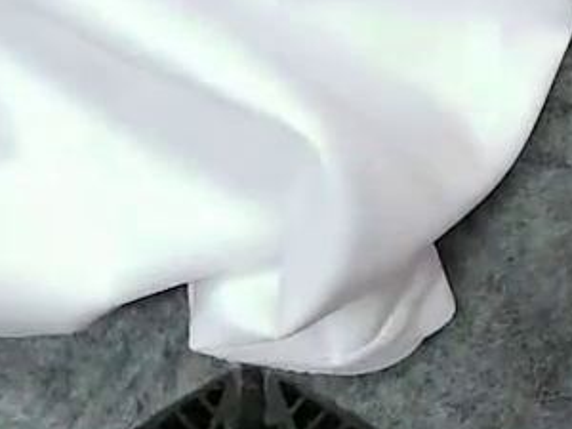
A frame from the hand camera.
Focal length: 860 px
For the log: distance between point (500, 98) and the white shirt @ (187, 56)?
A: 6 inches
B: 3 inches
B
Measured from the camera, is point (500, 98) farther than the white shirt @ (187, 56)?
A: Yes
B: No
A
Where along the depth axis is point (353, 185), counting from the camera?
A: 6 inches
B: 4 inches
A
